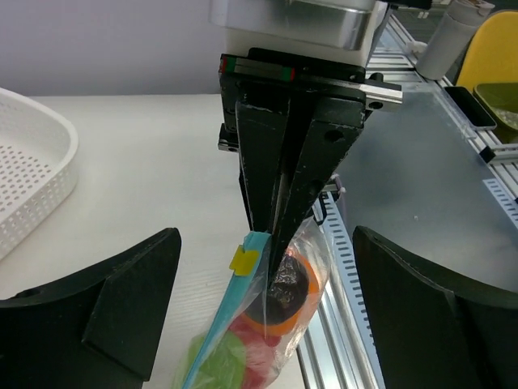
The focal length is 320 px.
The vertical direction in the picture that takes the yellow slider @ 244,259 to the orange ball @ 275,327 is down.
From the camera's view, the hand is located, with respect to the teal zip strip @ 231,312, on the right.
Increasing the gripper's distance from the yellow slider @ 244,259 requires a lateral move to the right.
